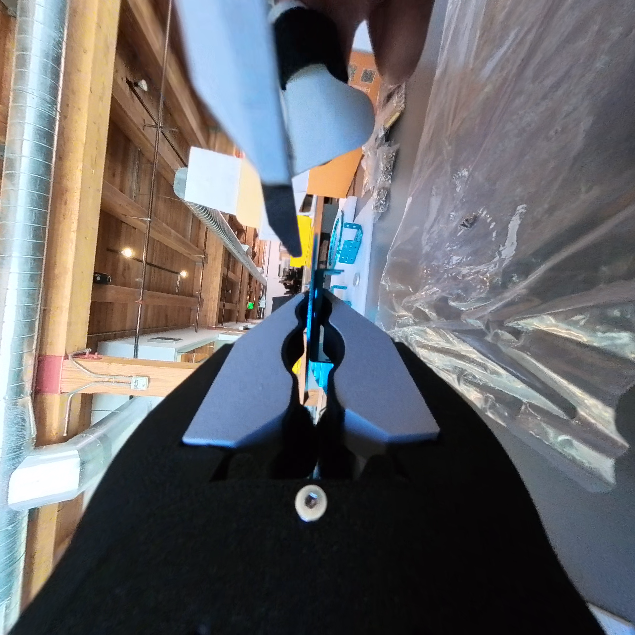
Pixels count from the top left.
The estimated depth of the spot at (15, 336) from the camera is 197 centimeters.
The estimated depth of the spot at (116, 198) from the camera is 338 centimeters.
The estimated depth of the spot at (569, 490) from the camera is 9 centimeters.
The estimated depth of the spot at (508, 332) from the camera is 12 centimeters.
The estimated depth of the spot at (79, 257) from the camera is 244 centimeters.
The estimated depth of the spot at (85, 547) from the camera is 5 centimeters.
